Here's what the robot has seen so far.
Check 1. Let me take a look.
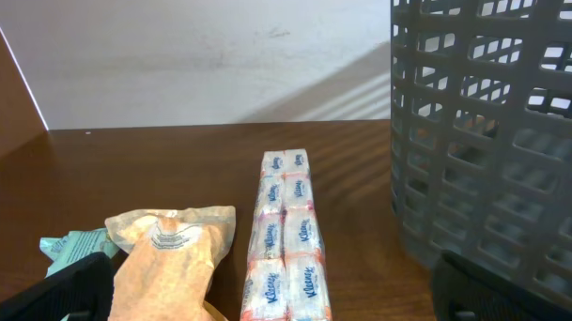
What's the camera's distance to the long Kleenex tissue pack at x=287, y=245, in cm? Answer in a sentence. Its depth is about 24.4 centimeters.
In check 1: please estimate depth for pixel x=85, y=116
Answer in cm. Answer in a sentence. It's about 64.8 centimeters away.
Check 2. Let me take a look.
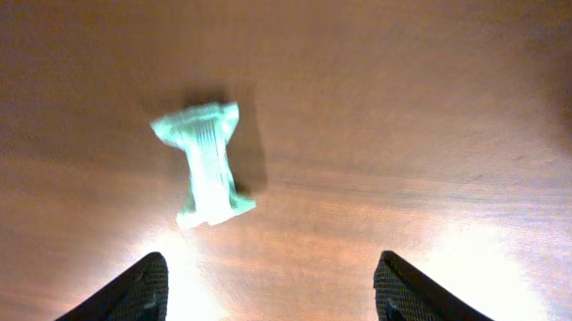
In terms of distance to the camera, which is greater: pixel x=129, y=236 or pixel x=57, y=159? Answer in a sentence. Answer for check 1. Pixel x=57, y=159 is the farther one.
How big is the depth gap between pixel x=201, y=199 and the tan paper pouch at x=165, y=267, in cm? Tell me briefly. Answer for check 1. About 12.8 centimeters further away.
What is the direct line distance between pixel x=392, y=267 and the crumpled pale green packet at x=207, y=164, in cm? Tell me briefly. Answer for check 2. Close to 21.6 centimeters.
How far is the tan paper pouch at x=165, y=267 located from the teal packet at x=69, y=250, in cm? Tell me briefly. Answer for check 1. 9.5 centimeters
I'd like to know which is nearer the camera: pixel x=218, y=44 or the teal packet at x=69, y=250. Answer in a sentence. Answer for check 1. I'd say the teal packet at x=69, y=250.
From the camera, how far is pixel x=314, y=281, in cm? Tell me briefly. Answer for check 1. 21.1 centimeters or so.
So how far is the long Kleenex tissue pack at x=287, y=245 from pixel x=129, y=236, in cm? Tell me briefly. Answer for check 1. Approximately 17.7 centimeters.
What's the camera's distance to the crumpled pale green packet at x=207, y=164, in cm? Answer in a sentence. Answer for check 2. It's roughly 27.5 centimeters from the lens.
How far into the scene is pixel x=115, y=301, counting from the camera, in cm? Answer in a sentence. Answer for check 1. The depth is 24.1 centimeters.
